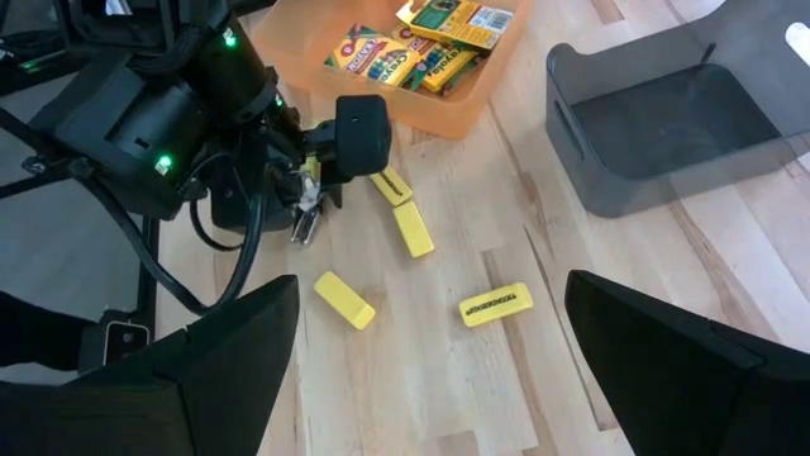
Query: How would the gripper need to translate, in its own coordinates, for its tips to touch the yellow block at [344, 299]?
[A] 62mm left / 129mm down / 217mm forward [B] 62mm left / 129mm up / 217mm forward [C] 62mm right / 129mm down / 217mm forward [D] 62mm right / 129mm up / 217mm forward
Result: [A]
